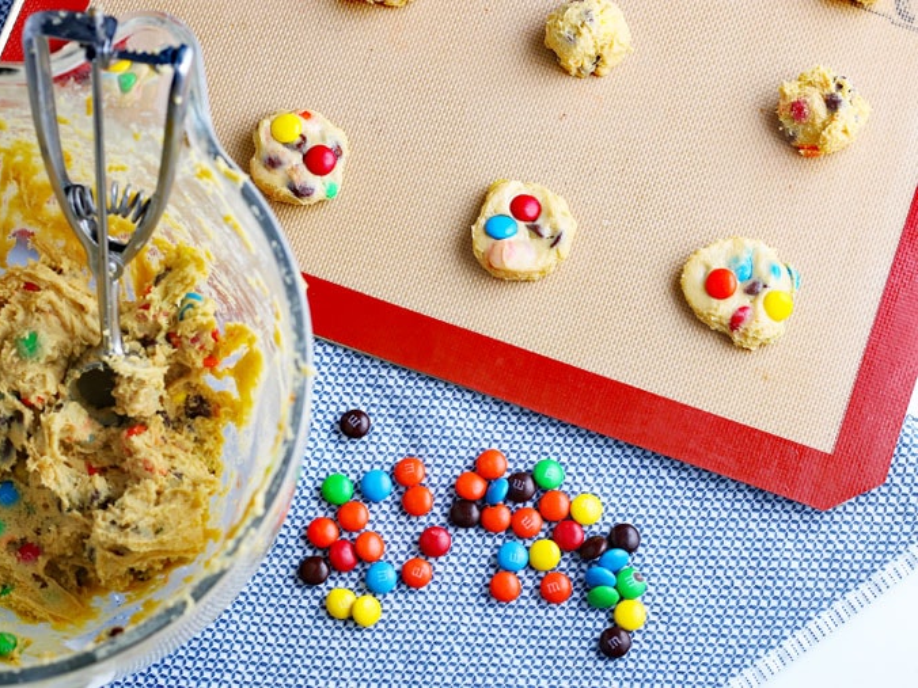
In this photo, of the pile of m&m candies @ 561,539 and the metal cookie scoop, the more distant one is the pile of m&m candies.
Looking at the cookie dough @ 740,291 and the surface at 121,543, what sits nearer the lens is the surface at 121,543.
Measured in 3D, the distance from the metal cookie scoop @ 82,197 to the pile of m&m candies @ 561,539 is 27.2 centimeters.
